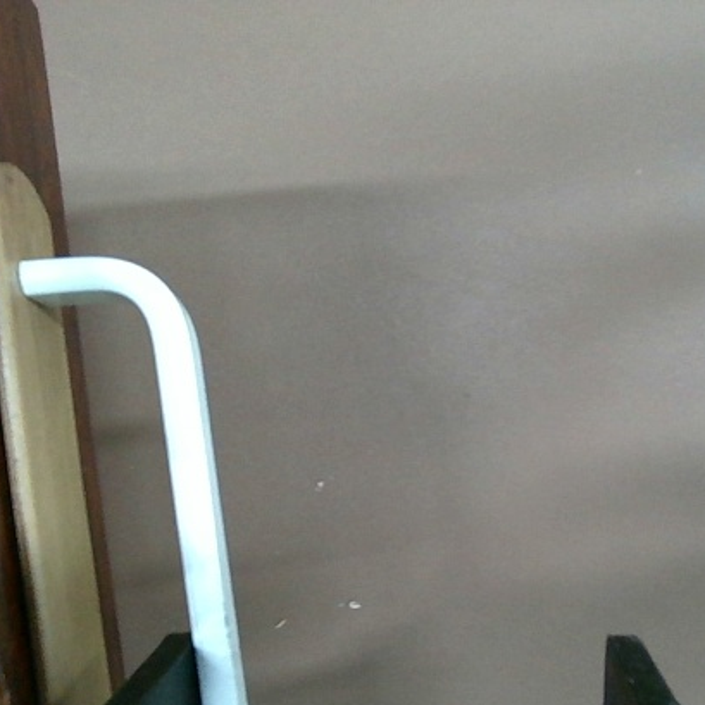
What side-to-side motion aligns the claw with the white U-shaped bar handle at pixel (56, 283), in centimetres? 7.3 centimetres left
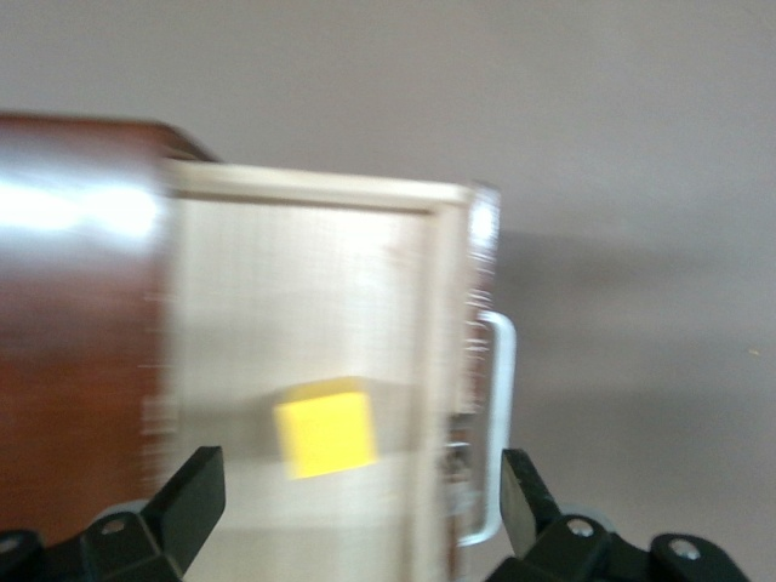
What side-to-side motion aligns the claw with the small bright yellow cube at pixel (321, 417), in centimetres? 3.4 centimetres left
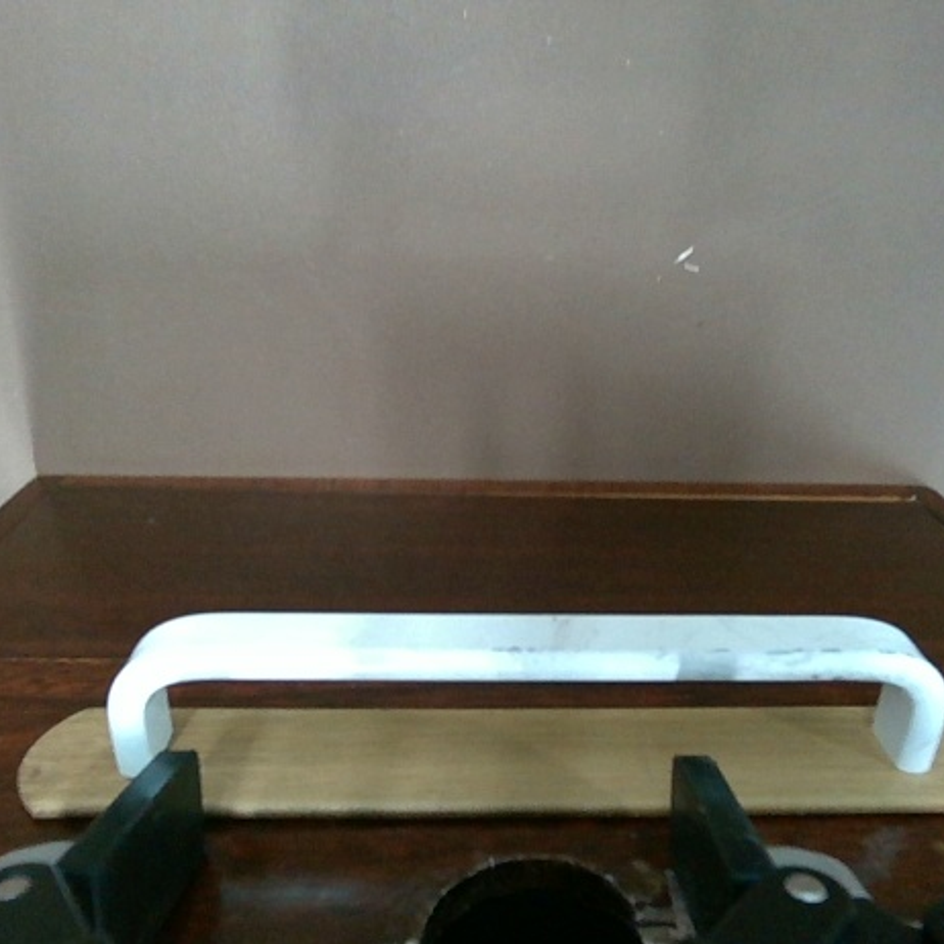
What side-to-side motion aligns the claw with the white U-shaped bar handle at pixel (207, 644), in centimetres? 4.4 centimetres left
